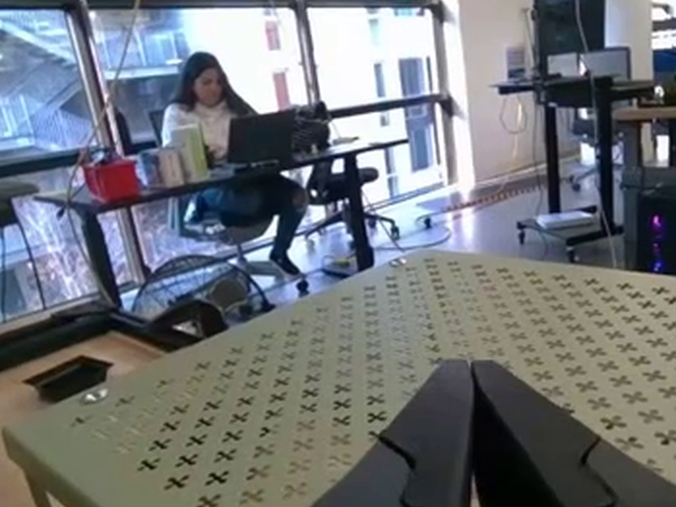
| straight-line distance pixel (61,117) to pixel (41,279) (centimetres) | 96.2 |
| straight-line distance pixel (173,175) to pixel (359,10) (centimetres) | 260.6 |
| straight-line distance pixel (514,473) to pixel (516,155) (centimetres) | 522.8 |
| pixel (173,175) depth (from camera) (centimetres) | 263.3 |
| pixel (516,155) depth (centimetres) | 502.9 |
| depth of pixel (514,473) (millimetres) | 72 |
